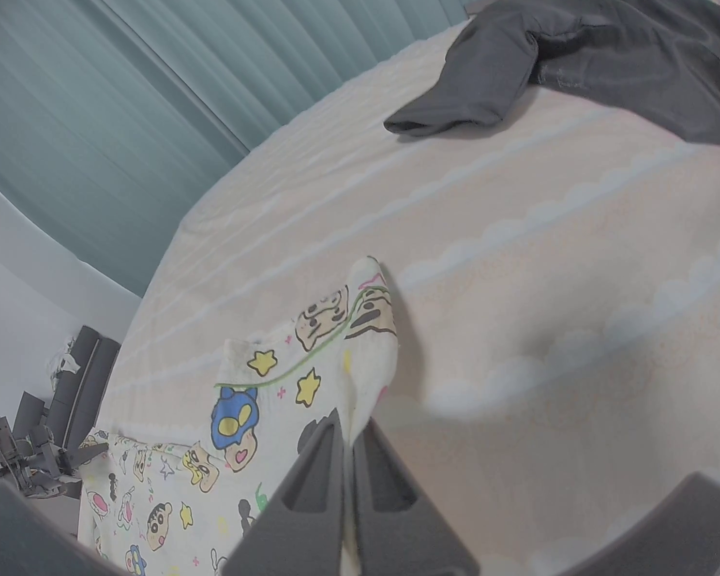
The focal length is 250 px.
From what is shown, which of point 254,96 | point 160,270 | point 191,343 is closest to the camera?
point 191,343

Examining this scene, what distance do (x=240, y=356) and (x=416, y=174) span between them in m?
0.21

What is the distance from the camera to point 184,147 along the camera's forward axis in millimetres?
1034

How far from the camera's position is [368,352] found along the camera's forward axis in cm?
10.0

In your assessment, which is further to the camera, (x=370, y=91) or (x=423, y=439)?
(x=370, y=91)

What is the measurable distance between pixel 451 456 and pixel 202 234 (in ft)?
2.11

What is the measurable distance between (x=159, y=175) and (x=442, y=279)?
1.67 meters

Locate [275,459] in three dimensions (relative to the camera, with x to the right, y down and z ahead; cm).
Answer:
(-4.4, 9.2, 11.4)

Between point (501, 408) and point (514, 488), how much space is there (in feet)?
0.11

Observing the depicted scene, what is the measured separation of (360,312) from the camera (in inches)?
4.69

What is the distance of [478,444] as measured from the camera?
3.50 inches

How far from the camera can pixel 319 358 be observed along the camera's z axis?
13.8 cm

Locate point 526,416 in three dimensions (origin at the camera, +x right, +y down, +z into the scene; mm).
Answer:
(69, 52, 86)

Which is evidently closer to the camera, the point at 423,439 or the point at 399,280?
the point at 423,439

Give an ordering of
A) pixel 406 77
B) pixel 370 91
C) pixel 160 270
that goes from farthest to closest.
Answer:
pixel 160 270 → pixel 370 91 → pixel 406 77

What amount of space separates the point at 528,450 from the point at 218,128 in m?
1.48

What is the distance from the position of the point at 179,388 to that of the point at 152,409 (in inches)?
3.01

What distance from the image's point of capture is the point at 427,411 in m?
0.11

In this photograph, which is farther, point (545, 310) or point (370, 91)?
point (370, 91)

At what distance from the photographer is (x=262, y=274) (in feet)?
0.85

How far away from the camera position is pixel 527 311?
0.11 m

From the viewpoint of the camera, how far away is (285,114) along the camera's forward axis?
3.379ft

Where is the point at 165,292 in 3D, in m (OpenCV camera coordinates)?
(-0.445, 0.010, 0.478)
